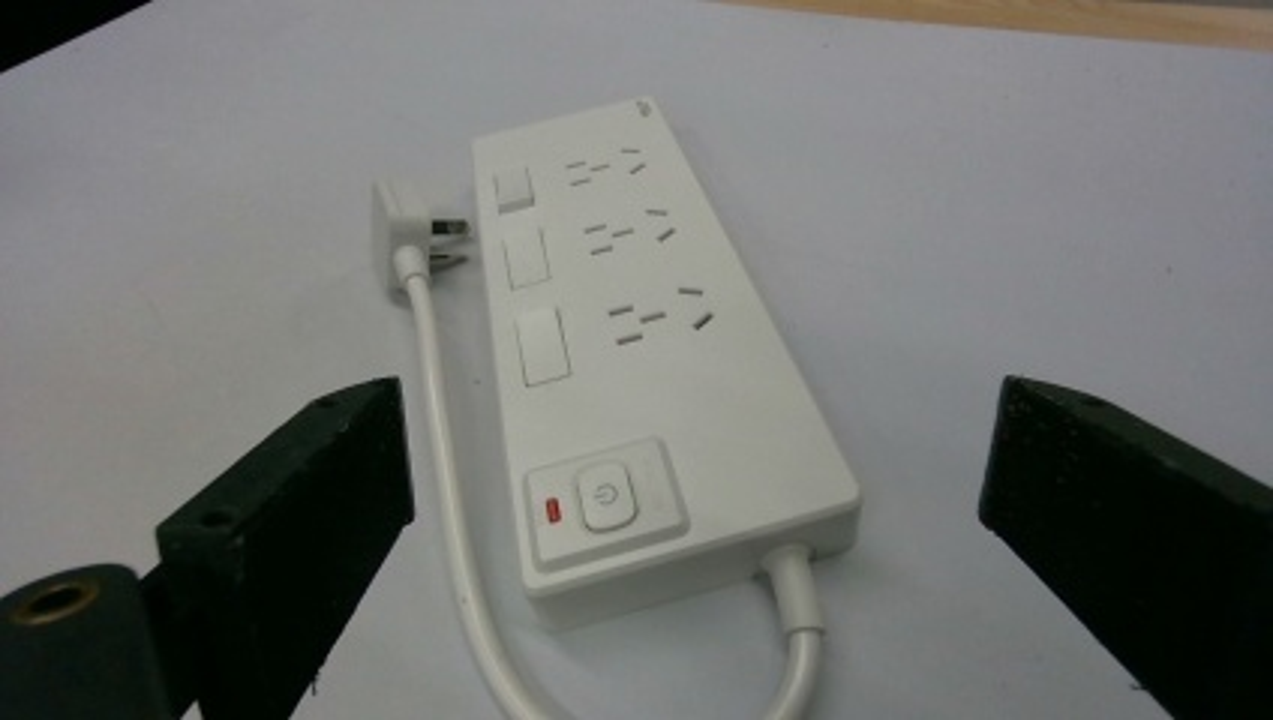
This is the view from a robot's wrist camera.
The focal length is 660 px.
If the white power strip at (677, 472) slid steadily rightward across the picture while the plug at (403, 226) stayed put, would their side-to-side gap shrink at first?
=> no
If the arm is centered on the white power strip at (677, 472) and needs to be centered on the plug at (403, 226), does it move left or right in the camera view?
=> left
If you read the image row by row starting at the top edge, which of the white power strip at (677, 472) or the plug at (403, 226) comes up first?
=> the plug
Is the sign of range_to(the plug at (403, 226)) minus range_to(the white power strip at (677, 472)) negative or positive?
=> positive
